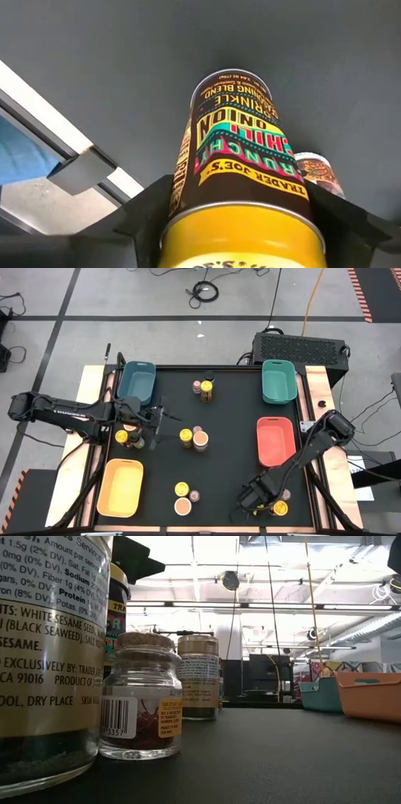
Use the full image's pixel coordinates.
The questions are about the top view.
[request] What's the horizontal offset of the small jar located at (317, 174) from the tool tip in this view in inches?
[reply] 2.1 right
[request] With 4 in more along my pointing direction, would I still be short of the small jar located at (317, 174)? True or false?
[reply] False.
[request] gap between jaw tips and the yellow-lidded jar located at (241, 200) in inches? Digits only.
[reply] 1.7
